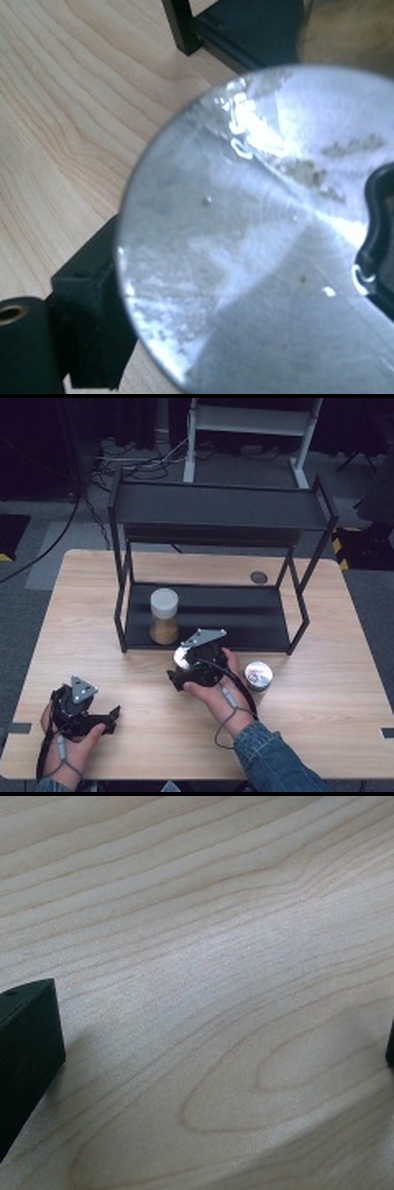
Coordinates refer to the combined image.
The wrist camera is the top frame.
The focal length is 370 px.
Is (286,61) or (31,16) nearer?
(286,61)

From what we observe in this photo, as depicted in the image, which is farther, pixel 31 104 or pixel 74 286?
pixel 31 104

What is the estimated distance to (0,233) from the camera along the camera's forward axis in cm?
17.4

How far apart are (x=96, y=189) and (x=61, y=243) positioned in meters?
0.027

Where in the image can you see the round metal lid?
(319, 242)

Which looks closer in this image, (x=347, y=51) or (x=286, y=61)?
(x=347, y=51)

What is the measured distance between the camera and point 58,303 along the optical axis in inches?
2.96

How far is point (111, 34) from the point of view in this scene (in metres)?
0.219

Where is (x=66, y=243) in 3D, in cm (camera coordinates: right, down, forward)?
(-5.4, 2.0, 16.7)

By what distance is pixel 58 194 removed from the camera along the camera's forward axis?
0.178m

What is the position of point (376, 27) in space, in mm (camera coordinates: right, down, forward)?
(58, -55, 113)

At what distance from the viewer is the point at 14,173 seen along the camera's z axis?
18.8 centimetres

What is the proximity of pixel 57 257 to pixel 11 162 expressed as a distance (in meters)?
0.058

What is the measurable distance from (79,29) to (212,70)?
87 millimetres

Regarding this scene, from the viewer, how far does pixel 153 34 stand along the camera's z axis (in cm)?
21.3

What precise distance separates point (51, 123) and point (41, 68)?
0.130ft

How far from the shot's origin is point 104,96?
0.653 feet

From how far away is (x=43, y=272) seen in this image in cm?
16.3
